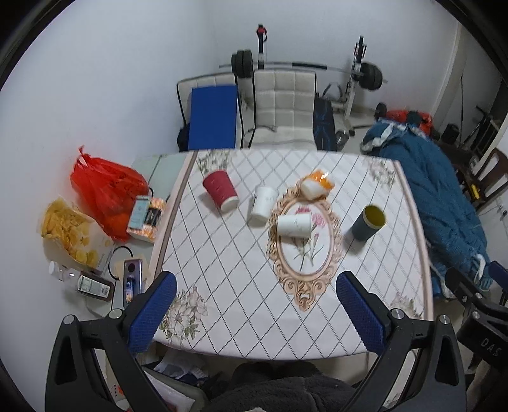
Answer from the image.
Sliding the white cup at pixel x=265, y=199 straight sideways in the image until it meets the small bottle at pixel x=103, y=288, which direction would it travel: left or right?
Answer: left
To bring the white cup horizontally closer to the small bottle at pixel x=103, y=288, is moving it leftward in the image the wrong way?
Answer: no
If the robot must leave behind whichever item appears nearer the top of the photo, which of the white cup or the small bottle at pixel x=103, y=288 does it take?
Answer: the small bottle
